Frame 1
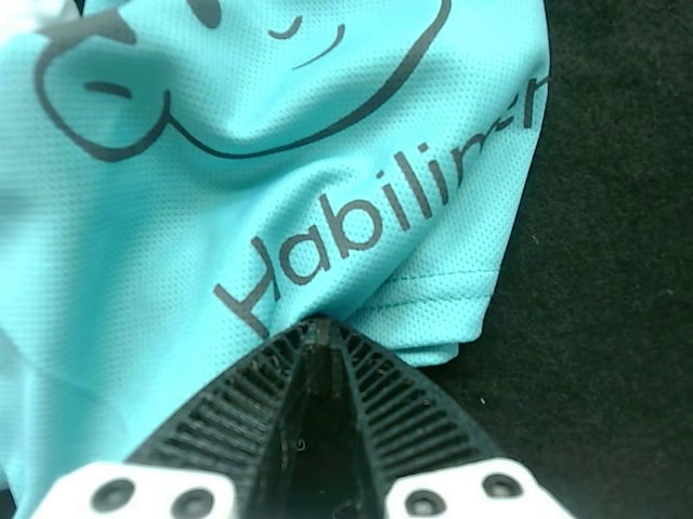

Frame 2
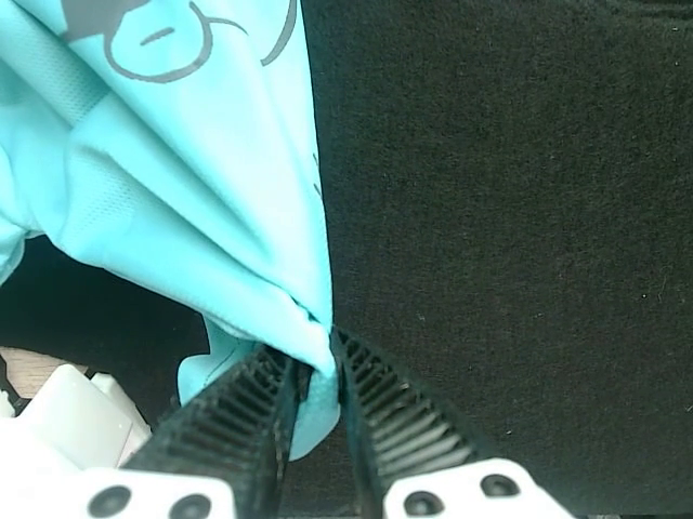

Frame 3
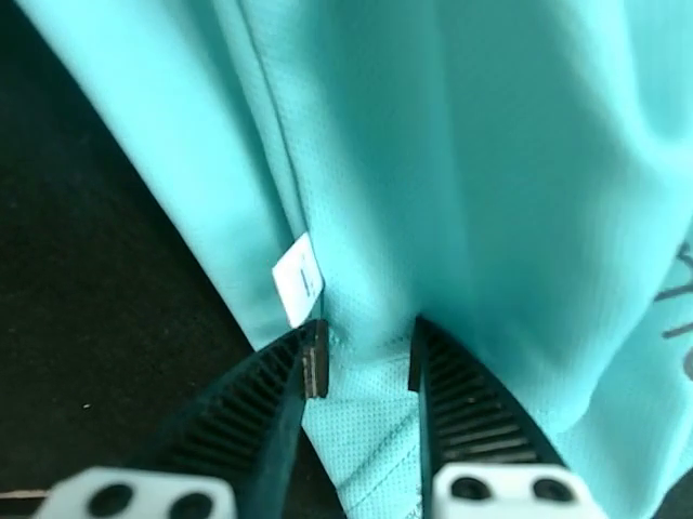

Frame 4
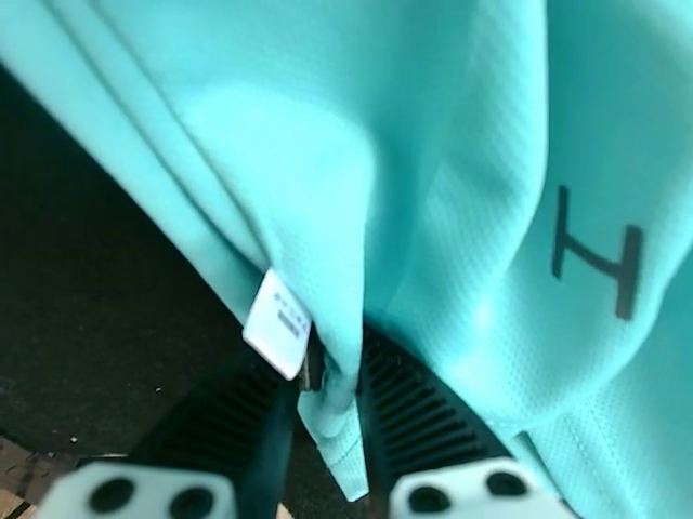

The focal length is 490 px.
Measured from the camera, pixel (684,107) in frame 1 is 0.137 metres away.
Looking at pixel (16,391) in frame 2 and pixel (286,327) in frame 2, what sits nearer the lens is pixel (286,327) in frame 2.
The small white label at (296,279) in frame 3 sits 0.115 metres from the camera.
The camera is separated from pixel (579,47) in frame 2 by 0.234 metres.
